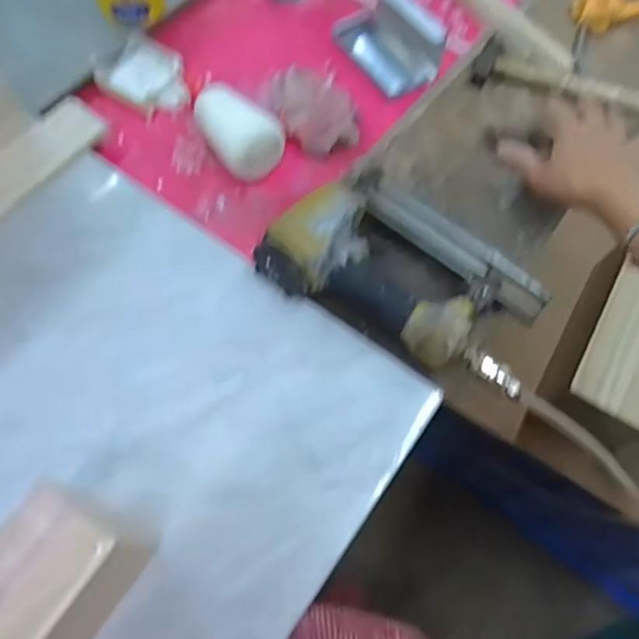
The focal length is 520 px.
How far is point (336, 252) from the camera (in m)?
0.440
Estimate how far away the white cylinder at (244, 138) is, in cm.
53.5
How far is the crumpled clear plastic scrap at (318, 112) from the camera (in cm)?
56.2
